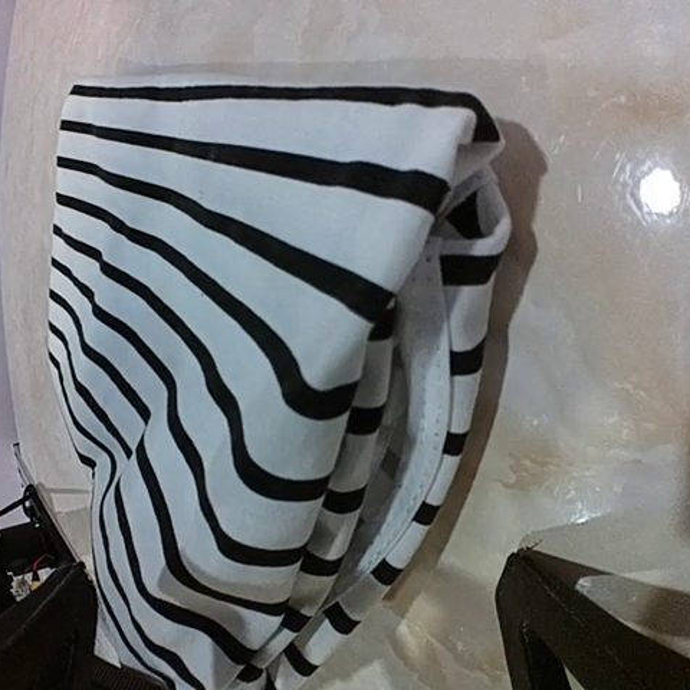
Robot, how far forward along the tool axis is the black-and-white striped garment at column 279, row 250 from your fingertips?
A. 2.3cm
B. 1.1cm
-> A
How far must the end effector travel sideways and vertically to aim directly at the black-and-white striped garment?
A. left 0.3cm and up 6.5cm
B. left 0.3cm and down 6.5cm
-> A
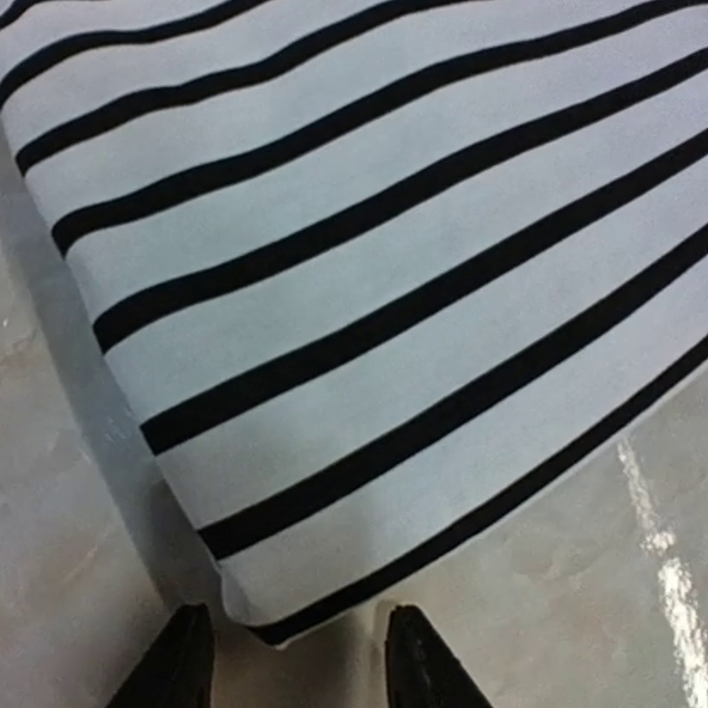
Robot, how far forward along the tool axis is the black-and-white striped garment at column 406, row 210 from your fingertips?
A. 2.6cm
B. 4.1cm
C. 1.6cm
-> B
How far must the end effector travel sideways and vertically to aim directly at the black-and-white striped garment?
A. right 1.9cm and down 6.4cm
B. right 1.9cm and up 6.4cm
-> B
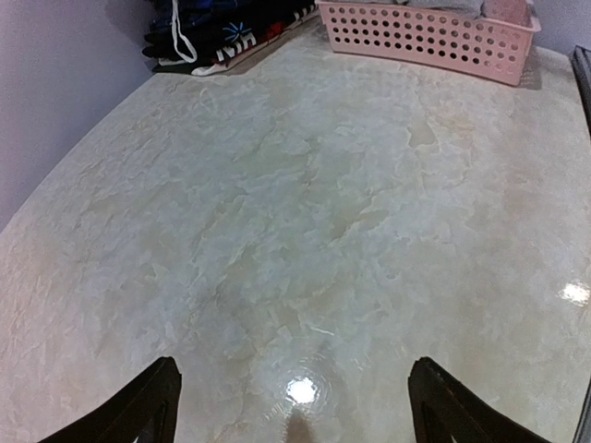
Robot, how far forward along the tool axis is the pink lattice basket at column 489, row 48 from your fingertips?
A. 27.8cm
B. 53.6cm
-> A
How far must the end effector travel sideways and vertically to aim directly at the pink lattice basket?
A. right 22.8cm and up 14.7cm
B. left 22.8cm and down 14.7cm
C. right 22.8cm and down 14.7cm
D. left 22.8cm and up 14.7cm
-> A
